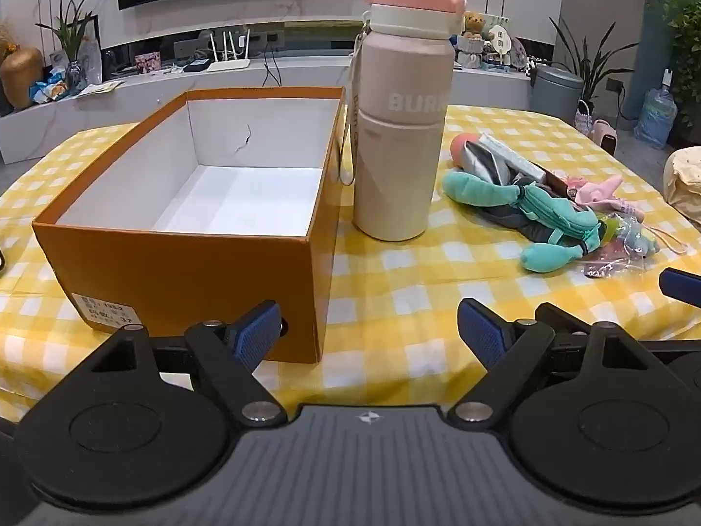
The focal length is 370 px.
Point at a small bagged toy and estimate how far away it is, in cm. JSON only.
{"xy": [629, 240], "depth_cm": 32.4}
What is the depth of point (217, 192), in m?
0.397
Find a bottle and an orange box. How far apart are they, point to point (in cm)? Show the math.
Bottle: at (403, 113), depth ~ 27.2 cm
Orange box: at (197, 205), depth ~ 37.5 cm
Offset across the image ~ 22.7 cm
Depth offset = 37.5 - 27.2 = 10.3 cm
Straight-line distance = sqrt(offset across the image**2 + depth offset**2) = sqrt(22.7**2 + 10.3**2) = 24.9 cm
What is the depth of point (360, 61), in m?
0.275
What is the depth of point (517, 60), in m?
1.623
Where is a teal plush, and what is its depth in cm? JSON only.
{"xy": [518, 200], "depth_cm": 37.4}
